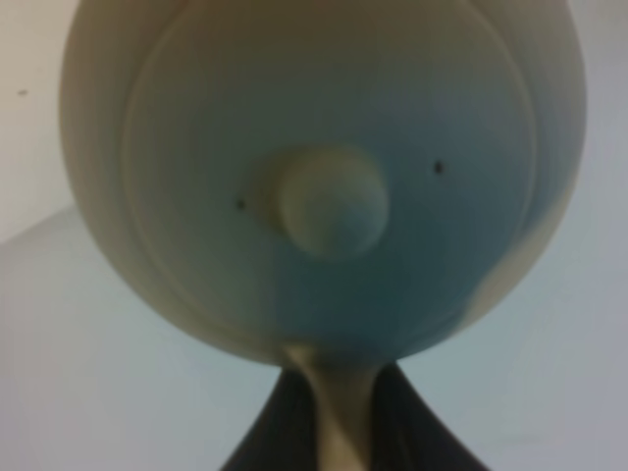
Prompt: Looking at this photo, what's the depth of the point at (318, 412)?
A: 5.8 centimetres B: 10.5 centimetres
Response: B

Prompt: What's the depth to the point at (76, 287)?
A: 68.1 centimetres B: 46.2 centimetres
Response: B

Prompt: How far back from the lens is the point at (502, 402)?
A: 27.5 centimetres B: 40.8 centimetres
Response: B

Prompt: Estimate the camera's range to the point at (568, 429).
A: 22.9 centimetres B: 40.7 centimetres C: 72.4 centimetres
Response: B

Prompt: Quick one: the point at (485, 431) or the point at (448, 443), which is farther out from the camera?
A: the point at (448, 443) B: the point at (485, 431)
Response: B

